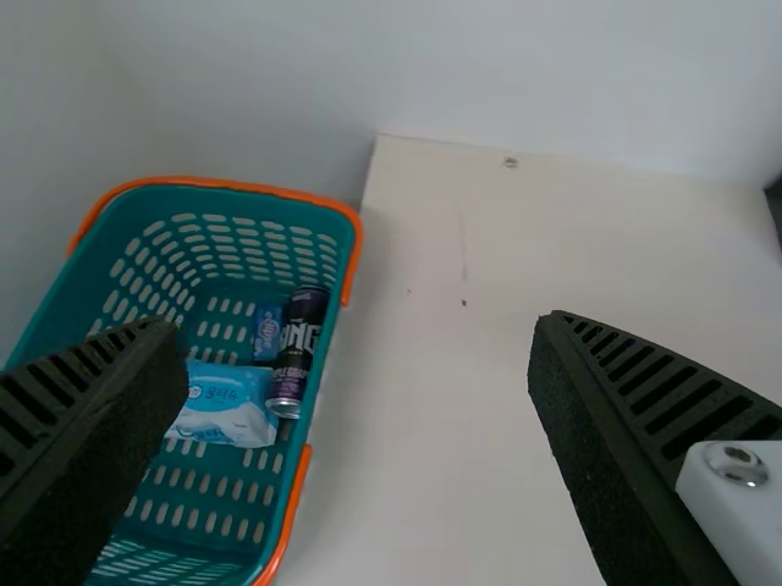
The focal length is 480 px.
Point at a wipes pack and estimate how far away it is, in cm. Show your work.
Location: (224, 412)
Edge pixels: (220, 442), (230, 365)
Apparent size = sqrt((230 - 220)^2 + (442 - 365)^2) = 78 px
Actual size ≈ 8.6 cm
Distance from the camera = focal length * actual size / apparent size = 480 * 8.6 / 78 = 52.9 cm
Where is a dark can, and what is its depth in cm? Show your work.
Location: (306, 314)
Edge pixels: (280, 415), (312, 286)
Apparent size = sqrt((312 - 280)^2 + (415 - 286)^2) = 133 px
Actual size ≈ 15.8 cm
Distance from the camera = focal length * actual size / apparent size = 480 * 15.8 / 133 = 57.0 cm
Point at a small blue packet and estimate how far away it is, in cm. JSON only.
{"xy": [266, 326], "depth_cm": 59.8}
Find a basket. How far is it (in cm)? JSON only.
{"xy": [191, 250], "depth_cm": 58.4}
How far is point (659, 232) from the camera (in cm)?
54.1
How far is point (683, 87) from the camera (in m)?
0.489
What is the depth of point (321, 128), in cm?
60.7
